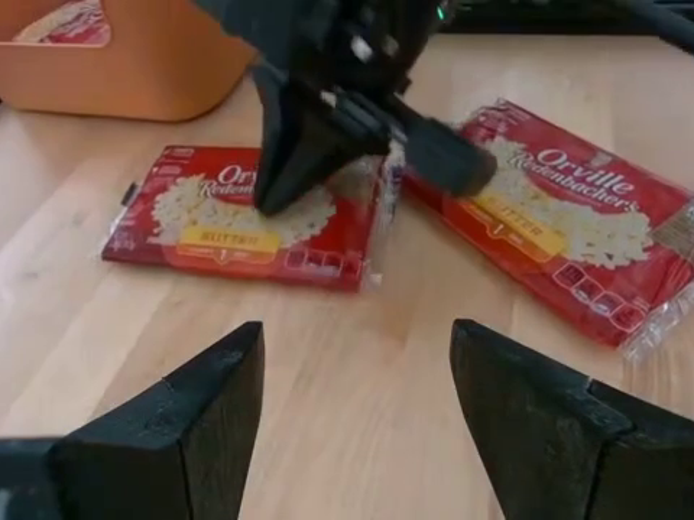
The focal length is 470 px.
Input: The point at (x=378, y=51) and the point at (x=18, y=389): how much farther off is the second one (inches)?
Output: 1.2
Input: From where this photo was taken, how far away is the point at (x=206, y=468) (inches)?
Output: 2.6
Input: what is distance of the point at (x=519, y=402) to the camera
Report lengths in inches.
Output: 3.1
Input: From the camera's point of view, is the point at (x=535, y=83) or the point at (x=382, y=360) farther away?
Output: point at (x=535, y=83)
